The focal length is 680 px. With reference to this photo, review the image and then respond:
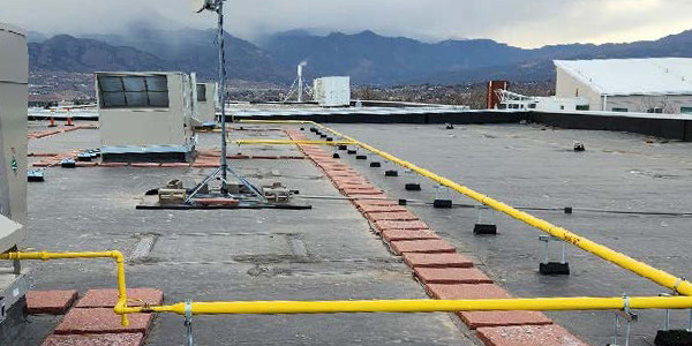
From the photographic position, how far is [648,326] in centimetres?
466

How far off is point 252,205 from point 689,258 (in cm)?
512

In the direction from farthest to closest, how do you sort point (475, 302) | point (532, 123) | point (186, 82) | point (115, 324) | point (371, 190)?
point (532, 123), point (186, 82), point (371, 190), point (115, 324), point (475, 302)

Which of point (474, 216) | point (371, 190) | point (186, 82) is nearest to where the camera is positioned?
point (474, 216)

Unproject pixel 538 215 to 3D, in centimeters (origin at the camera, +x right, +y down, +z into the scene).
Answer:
(251, 55, 884)

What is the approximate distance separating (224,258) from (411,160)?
9.70 metres

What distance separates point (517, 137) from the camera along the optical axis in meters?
23.9

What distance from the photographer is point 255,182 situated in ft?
37.6

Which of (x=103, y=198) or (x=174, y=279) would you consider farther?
(x=103, y=198)

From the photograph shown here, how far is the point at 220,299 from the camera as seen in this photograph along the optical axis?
5.10 m

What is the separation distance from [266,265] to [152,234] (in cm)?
183

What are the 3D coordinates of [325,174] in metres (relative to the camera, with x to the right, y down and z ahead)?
(-0.38, 0.03, 12.74)

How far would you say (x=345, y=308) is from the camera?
3611 mm

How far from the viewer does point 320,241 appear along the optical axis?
7047mm

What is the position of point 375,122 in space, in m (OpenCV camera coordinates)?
(1.44, -2.45, 33.03)

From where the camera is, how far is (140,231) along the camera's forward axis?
7.43 m

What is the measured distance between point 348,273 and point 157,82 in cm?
964

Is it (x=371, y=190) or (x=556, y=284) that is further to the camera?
(x=371, y=190)

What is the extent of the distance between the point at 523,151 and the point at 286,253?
13.0m

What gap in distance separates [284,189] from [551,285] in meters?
4.48

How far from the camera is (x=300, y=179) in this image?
473 inches

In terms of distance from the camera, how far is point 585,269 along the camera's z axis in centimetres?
617

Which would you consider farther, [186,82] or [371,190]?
[186,82]
